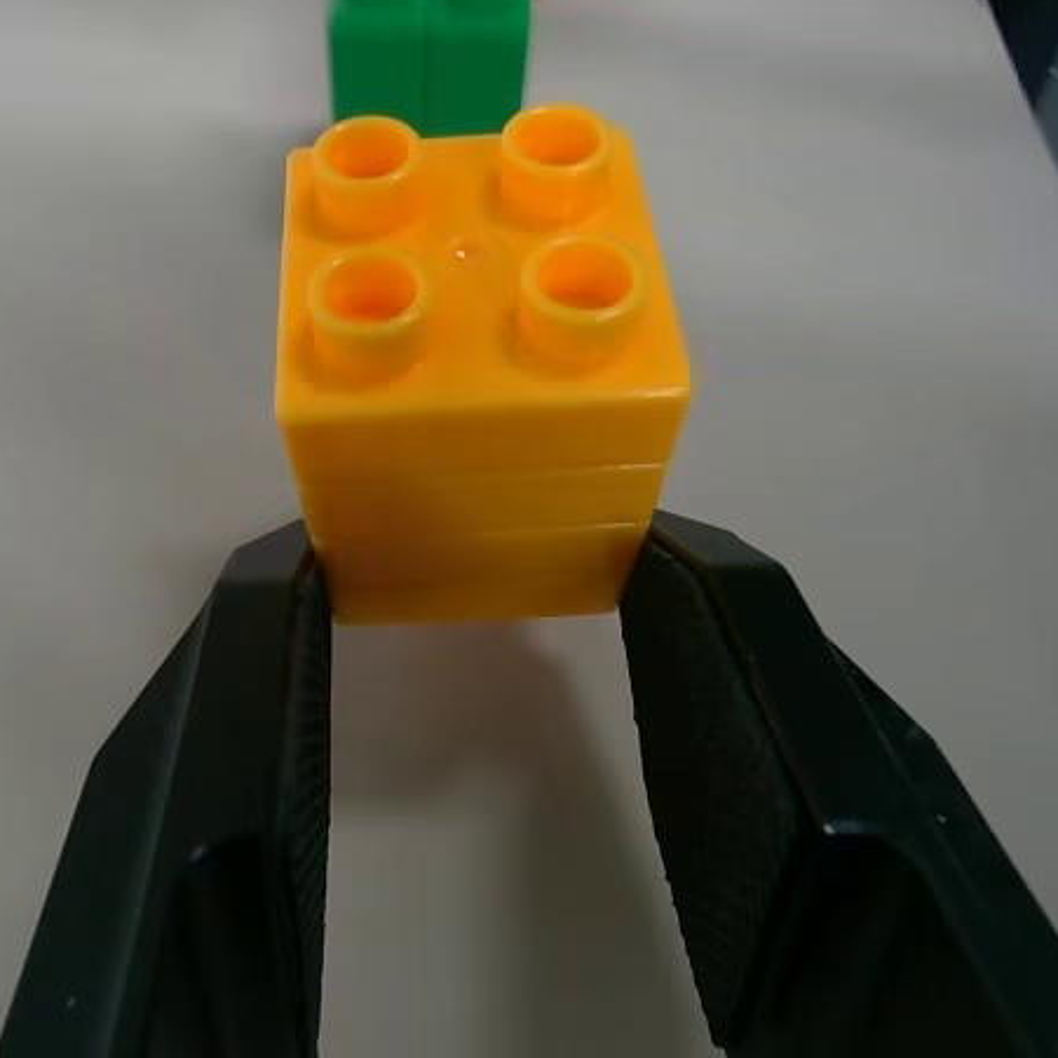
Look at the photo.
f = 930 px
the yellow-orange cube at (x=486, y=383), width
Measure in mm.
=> Best guess: 34 mm.
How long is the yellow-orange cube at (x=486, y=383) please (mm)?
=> I make the yellow-orange cube at (x=486, y=383) about 50 mm.
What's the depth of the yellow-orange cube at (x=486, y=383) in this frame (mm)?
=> Looks like 76 mm.
